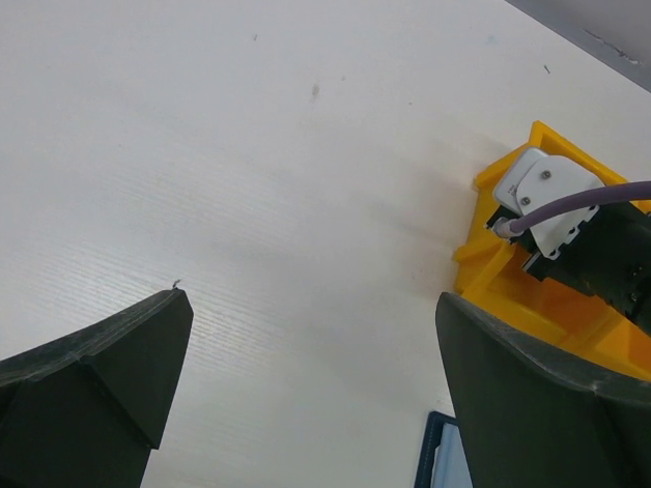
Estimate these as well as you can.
- Pick the nearer of point x=331, y=180 and point x=403, y=17.
= point x=331, y=180
- camera to point x=590, y=84 distance pls
Use inches. Leave out the unit.
= 22.9
- Depth to point x=575, y=304, please. Use inches. Leave out the unit.
= 16.2
- If I'm looking through this camera, how far away is point x=256, y=238, in inches? Leave out the unit.
= 14.2
- How far away from the viewer does point x=30, y=89 sit, in inches? Leave out the unit.
= 13.0
- Compute the depth of point x=18, y=27 in camera coordinates. Use inches. Leave out the unit.
= 13.4
